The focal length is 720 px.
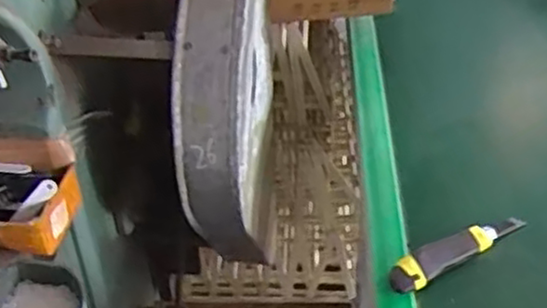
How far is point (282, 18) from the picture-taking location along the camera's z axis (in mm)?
1126

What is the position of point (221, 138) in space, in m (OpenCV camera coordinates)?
(-0.056, -0.017, 0.775)

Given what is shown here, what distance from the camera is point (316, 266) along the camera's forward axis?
1613 mm

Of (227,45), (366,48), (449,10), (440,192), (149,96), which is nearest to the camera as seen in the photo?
(227,45)

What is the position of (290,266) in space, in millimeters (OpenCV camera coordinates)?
(39, 255, 1634)

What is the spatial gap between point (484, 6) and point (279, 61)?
0.395 meters

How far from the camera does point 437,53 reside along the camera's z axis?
50.47 inches

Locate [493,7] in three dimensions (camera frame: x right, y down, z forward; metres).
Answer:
(0.394, -0.262, 1.313)

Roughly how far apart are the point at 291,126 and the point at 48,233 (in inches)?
29.07

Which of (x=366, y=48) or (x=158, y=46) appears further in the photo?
(x=366, y=48)

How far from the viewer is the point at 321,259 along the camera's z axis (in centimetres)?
160.4

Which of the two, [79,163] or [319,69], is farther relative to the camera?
[319,69]

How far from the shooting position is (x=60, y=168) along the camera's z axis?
0.785m

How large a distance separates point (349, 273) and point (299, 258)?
11.7 centimetres

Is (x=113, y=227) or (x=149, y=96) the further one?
(x=113, y=227)

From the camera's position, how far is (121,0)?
1.114 meters

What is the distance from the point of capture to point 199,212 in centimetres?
84.8

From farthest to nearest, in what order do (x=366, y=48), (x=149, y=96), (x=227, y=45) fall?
1. (x=366, y=48)
2. (x=149, y=96)
3. (x=227, y=45)

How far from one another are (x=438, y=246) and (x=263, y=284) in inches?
35.33

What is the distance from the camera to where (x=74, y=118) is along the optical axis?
2.607ft

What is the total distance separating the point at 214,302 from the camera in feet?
5.609

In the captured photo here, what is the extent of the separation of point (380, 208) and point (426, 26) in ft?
1.512

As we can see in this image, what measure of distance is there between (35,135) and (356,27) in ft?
1.852
